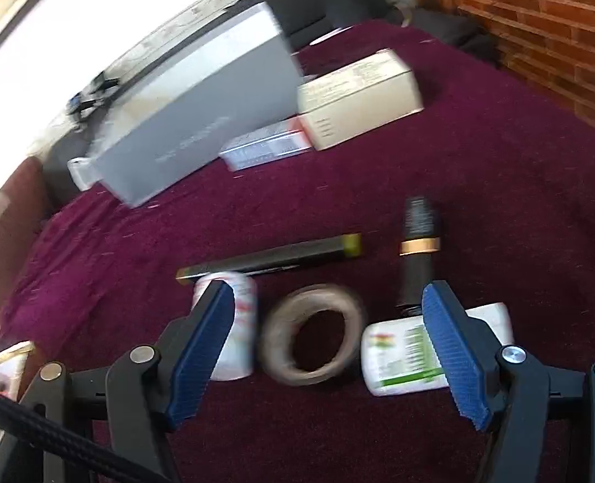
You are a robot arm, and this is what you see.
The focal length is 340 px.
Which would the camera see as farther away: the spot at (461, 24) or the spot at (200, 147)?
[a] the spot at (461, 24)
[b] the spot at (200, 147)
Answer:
a
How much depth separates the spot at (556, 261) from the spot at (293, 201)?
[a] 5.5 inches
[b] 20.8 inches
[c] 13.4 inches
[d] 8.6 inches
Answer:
a
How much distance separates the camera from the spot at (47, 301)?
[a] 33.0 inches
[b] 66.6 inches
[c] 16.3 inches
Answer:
c
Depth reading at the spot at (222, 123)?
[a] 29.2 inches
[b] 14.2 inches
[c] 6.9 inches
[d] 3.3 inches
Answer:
b
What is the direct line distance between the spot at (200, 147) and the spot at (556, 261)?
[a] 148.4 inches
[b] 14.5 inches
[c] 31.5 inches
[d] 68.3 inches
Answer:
b
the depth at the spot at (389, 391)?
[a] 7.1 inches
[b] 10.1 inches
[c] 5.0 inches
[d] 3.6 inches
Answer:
c
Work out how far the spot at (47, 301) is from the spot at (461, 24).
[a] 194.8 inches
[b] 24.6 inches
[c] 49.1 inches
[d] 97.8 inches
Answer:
c
